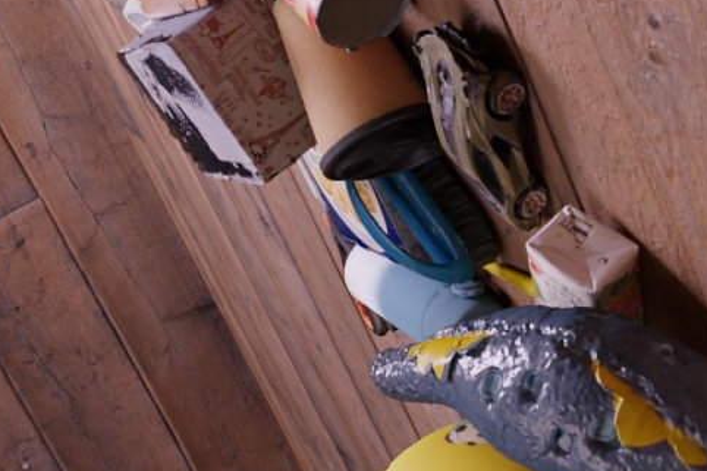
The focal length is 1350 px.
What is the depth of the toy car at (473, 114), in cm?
80.1
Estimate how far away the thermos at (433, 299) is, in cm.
108.6
